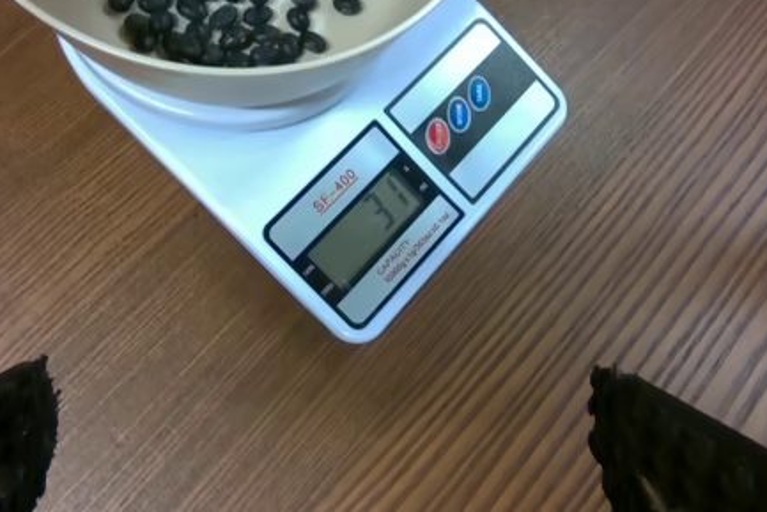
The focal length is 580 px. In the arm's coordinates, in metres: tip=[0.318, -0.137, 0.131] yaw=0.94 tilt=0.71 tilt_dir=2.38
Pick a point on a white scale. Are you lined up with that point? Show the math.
White scale: at (353, 193)
Spot straight below the gripper: (292, 364)
Offset right in the image ≈ 0.022 m
Offset up in the image ≈ 0.068 m
Image right, in the arm's axes = (cos(yaw), sin(yaw)) = (cos(0.94), sin(0.94)) = (0.590, 0.808)
Image up, in the arm's axes = (-sin(yaw), cos(yaw)) = (-0.808, 0.590)
Move = offset right * image right + offset up * image up = 0.022 * (0.590, 0.808) + 0.068 * (-0.808, 0.590) = (-0.042, 0.058) m
Target = tip + move = (0.318, -0.137) + (-0.042, 0.058) = (0.276, -0.079) m
Length of the move = sqrt((-0.042)^2 + 0.058^2) = 0.072 m
Lined up (within 0.02 m)? 0.072 >= 0.02, so no
